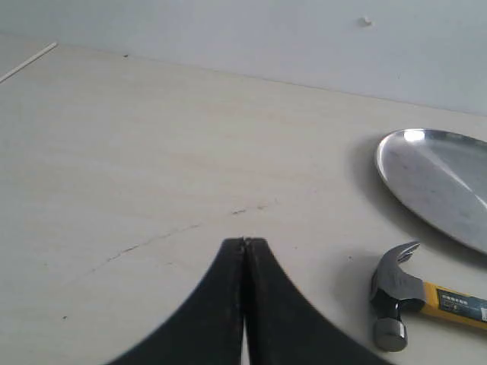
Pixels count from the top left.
Prompt: How far past the fingertips, in the pointing direction, is the hammer in cm?
Response: Depth-wise, along the approach, the hammer lies in front of the fingers by 14.1 cm.

Prompt: left or right of the gripper, the hammer?
Response: The hammer lies to the gripper's right.

Prompt: Which one, up or down in the camera frame, makes the tool point straight at the hammer?
Response: The gripper, to aim squarely at the hammer, must move in the image down.

